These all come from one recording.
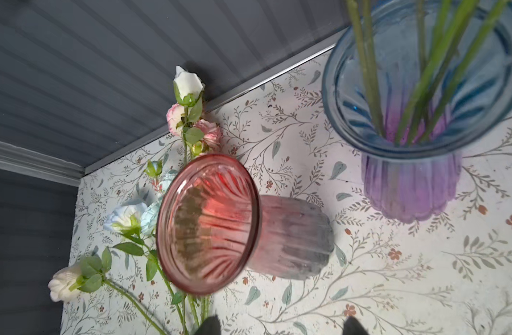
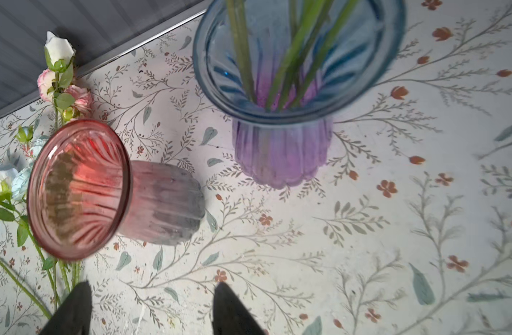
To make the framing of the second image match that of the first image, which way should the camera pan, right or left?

left

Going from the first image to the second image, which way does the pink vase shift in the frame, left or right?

left

